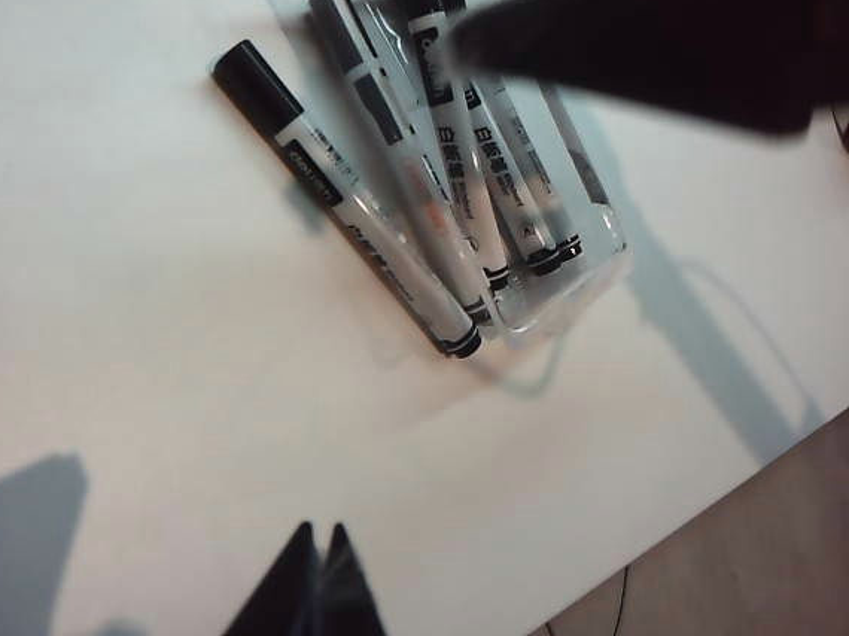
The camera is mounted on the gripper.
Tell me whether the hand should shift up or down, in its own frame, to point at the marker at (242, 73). up
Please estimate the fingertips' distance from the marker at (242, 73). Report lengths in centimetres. 18 cm
